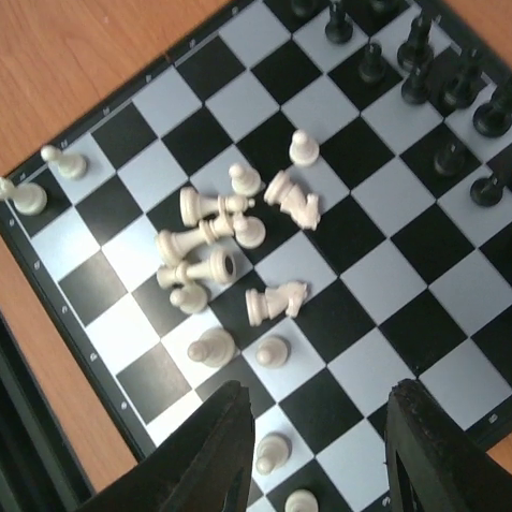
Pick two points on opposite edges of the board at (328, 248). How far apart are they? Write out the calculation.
Real size ≈ 27.0 cm
Edges: (175, 46), (474, 440)
Apparent size = √((474 - 175)² + (440 - 46)²) = 495 px
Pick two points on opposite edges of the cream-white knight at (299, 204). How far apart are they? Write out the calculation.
Real size ≈ 3.0 cm
Edges: (271, 183), (319, 219)
Apparent size = √((319 - 271)² + (219 - 183)²) = 60 px
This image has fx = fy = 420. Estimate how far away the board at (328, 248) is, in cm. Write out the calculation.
Depth = focal length · real size / apparent size = 420 · 27.0 / 495 = 22.9 cm
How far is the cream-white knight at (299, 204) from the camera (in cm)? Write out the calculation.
Depth = focal length · real size / apparent size = 420 · 3.0 / 60 = 21.0 cm
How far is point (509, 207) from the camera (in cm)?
21.3
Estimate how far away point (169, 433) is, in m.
0.22
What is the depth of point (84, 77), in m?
0.27
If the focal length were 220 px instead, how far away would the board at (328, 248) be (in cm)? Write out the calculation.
Depth = focal length · real size / apparent size = 220 · 27.0 / 495 = 12.0 cm
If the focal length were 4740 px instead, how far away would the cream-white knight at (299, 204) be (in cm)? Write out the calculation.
Depth = focal length · real size / apparent size = 4740 · 3.0 / 60 = 237.0 cm
